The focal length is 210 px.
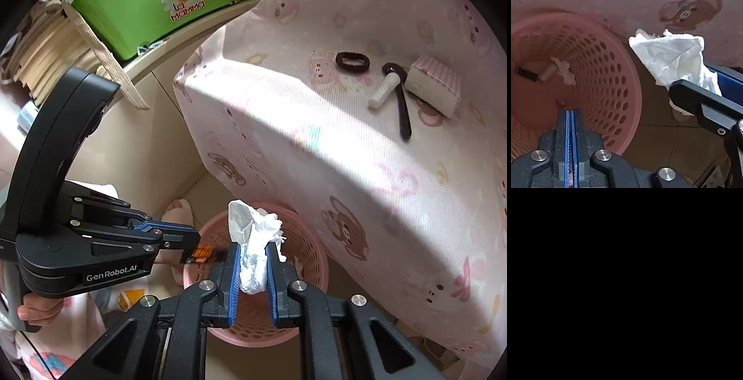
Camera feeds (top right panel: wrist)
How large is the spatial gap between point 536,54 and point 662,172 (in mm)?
395

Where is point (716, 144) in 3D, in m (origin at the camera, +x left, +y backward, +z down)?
(-0.402, -0.823, 0.228)

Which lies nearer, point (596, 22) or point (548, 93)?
point (596, 22)

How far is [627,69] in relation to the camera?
12.40 inches

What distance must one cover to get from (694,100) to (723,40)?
0.481 feet

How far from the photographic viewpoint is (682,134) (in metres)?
0.692

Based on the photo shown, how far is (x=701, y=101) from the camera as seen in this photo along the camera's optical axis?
0.111m

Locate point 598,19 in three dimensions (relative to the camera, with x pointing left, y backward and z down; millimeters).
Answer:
(33, -240, -91)

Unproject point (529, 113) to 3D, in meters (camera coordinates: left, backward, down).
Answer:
(0.220, -0.433, 0.051)

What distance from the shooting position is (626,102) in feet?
1.111

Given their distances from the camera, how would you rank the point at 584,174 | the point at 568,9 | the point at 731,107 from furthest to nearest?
the point at 568,9 → the point at 731,107 → the point at 584,174

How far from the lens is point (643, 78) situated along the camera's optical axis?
1.924ft

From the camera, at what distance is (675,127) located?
0.668m

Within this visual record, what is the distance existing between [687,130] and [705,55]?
468mm

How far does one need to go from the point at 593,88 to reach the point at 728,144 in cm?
34.6

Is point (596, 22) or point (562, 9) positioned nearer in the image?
point (562, 9)

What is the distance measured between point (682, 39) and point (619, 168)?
7.3cm

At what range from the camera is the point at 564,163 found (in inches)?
3.13

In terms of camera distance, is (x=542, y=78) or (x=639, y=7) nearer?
(x=639, y=7)

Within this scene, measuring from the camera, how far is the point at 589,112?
0.429 m

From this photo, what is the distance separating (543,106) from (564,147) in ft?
1.298

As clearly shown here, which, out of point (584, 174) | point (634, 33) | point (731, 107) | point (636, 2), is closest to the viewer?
point (584, 174)

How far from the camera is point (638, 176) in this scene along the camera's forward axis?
3.17 inches
